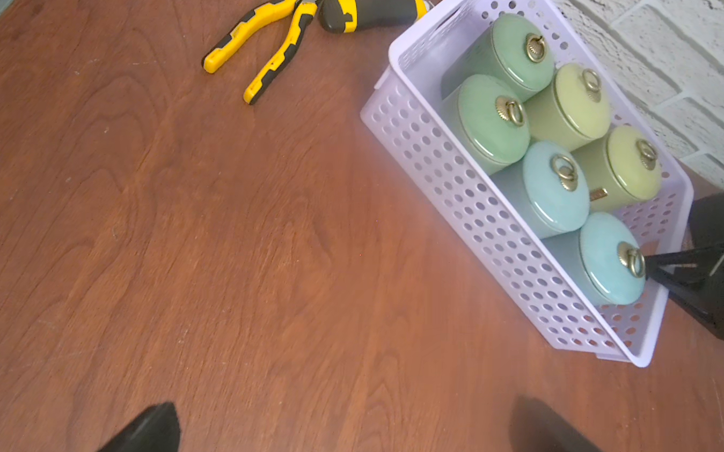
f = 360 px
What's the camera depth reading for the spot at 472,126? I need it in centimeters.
30.6 centimetres
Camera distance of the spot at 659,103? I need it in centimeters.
57.8 centimetres
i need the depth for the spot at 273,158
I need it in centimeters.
31.1 centimetres
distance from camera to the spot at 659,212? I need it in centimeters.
45.4 centimetres
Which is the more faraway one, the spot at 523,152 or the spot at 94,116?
the spot at 523,152
